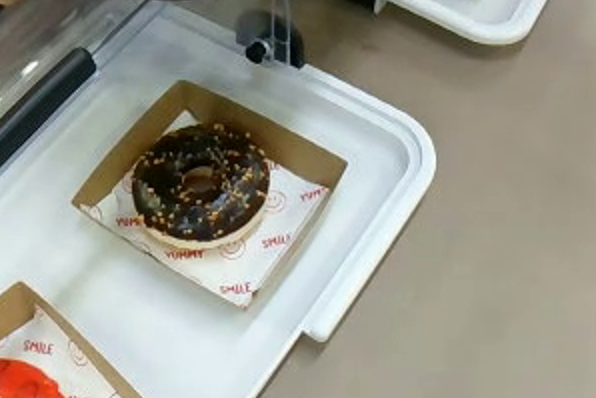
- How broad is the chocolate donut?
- Probably around 9.2 centimetres.
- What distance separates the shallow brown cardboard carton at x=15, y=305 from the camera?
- The shallow brown cardboard carton at x=15, y=305 sits about 45.5 centimetres away.
